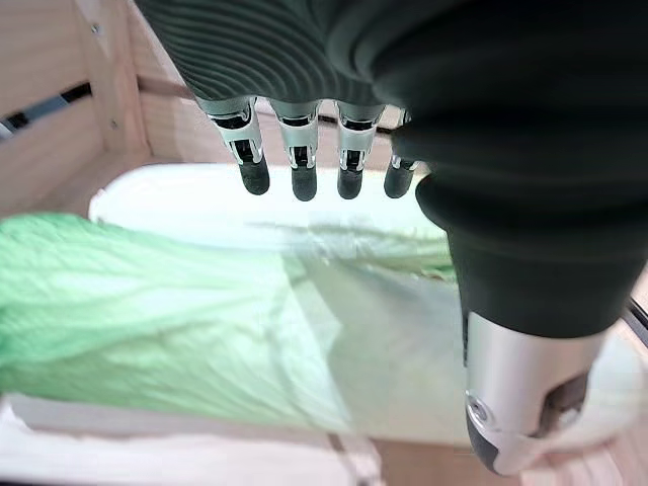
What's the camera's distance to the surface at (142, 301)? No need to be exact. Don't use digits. Fifteen centimetres.
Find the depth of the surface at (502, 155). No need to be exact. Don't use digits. Five centimetres.
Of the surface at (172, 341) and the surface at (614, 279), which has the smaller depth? The surface at (614, 279).
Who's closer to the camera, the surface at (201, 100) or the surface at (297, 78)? The surface at (297, 78).
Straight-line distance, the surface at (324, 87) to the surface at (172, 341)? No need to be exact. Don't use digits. Thirteen centimetres.
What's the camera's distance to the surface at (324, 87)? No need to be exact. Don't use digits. Eight centimetres.
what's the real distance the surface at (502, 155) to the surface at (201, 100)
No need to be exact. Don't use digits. Nine centimetres.
